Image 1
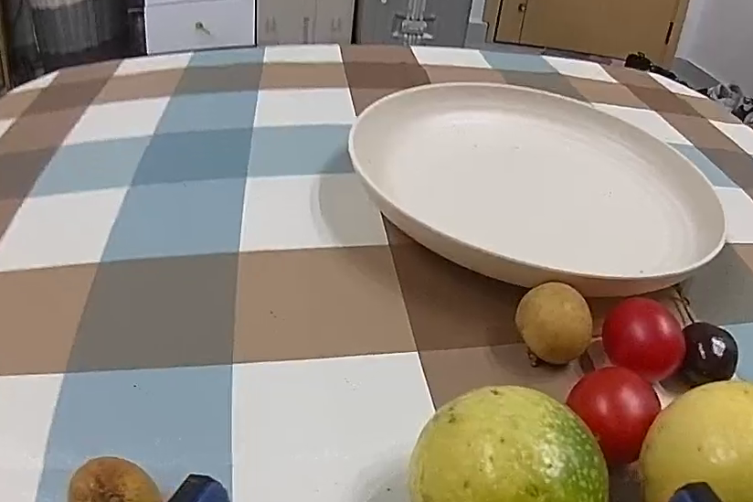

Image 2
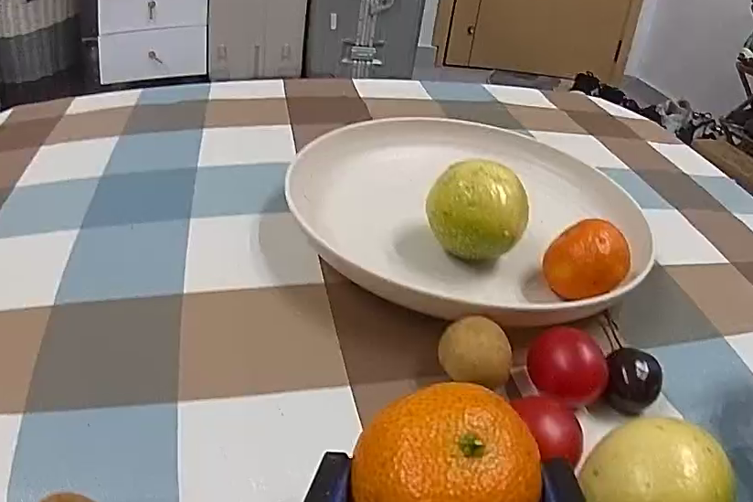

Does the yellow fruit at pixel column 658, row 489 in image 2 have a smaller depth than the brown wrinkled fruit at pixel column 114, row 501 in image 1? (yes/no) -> no
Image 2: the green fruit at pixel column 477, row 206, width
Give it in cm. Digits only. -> 5.7
